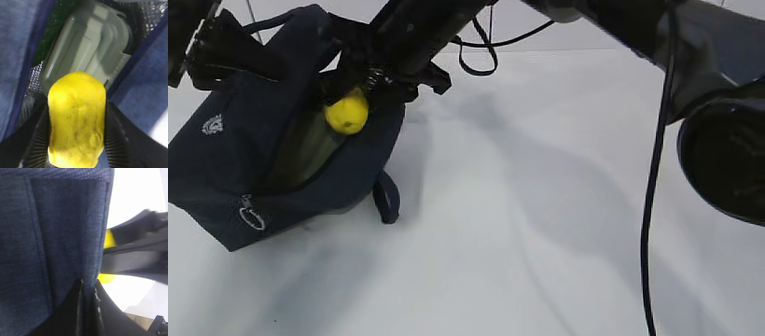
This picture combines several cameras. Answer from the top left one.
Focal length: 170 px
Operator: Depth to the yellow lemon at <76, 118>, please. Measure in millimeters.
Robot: About 103 mm
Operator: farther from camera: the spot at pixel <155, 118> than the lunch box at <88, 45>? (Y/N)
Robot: N
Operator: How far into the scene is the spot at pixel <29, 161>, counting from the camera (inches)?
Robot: About 2.6 in
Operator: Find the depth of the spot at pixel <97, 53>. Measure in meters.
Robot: About 0.184 m
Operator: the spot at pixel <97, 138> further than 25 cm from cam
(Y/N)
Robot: N
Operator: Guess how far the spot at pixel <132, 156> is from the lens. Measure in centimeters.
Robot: About 6.4 cm
